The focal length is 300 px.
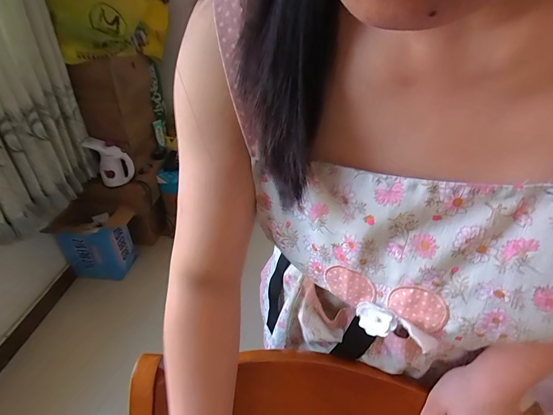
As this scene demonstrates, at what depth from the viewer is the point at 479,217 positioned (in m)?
0.193

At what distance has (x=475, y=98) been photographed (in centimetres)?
16.9

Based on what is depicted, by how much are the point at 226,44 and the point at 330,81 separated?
77 mm

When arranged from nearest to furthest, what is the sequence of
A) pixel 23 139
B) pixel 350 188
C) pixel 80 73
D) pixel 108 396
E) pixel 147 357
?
pixel 350 188 < pixel 147 357 < pixel 23 139 < pixel 80 73 < pixel 108 396

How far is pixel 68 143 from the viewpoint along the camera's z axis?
1.195 m

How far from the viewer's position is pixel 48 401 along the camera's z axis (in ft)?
5.135

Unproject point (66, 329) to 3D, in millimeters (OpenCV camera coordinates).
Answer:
(-1106, 644, 1579)

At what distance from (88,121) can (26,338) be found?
1.005 m

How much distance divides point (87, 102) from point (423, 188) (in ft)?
4.398

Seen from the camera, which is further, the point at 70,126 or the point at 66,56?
the point at 70,126

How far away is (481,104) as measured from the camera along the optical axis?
0.169 meters

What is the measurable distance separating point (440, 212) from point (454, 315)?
0.293 feet

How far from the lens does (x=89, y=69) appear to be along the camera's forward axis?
3.589 ft

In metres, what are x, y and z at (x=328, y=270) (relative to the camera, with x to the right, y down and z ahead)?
(0.047, 0.057, 0.272)

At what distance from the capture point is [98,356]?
1.880m

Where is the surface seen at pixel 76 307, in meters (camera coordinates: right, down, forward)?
(-1.077, 0.539, 1.611)

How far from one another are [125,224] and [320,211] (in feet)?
4.591

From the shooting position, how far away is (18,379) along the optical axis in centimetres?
134.7

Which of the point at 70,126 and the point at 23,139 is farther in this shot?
the point at 70,126

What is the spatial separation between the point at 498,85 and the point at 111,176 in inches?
57.79

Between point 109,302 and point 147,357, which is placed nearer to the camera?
point 147,357

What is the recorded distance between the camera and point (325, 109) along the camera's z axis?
0.647 feet

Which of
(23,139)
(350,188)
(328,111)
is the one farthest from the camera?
(23,139)
